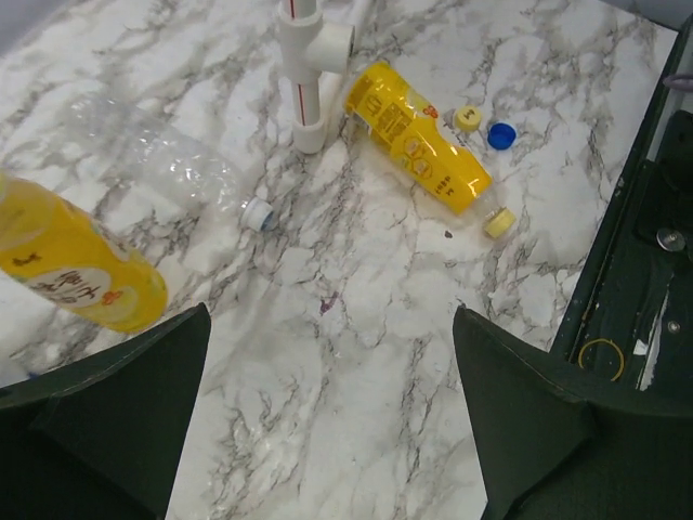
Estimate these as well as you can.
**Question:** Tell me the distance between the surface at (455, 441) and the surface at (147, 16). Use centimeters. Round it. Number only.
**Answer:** 62

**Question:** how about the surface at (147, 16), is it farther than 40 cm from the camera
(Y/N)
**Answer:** Y.

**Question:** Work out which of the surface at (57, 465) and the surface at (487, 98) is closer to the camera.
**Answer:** surface at (57, 465)

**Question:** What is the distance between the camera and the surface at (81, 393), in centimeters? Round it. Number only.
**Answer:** 8

